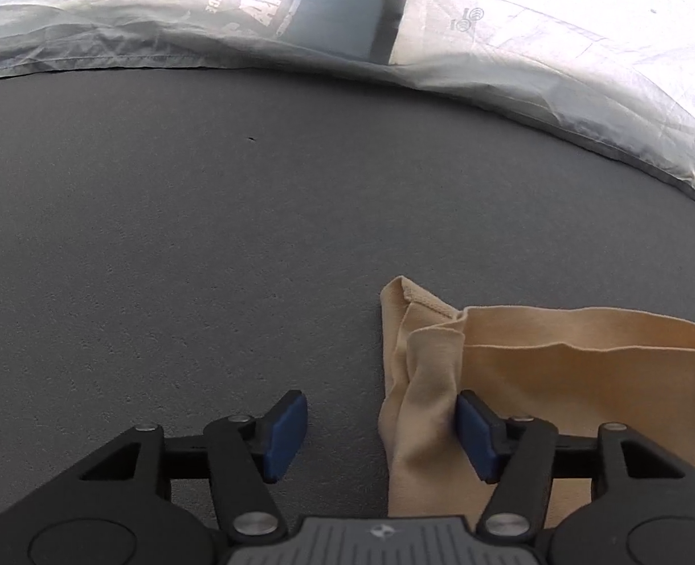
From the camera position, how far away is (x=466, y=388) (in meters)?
0.151

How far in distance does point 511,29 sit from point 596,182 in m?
0.139

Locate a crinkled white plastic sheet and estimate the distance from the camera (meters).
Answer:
(581, 28), 0.246 meters

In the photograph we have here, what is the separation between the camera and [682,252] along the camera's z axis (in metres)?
0.279

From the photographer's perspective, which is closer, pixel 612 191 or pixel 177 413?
pixel 177 413

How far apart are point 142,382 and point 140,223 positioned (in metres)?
0.084

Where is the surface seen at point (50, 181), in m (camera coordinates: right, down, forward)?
(-0.178, -0.061, 0.204)

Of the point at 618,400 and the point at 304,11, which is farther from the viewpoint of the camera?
the point at 304,11

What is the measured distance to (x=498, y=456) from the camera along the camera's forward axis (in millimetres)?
91

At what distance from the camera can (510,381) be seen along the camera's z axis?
150mm

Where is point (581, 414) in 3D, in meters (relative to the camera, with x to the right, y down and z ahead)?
(0.094, 0.053, 0.147)

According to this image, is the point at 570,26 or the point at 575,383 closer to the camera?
the point at 575,383

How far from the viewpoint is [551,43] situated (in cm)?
26.6

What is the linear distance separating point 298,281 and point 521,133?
228mm

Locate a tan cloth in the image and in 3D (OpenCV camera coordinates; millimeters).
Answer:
[581, 387], at (92, 41, 145)

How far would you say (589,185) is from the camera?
0.952 ft

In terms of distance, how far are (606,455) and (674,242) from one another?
31.5cm

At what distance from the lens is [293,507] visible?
14.4 centimetres

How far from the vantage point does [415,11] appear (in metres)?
0.252
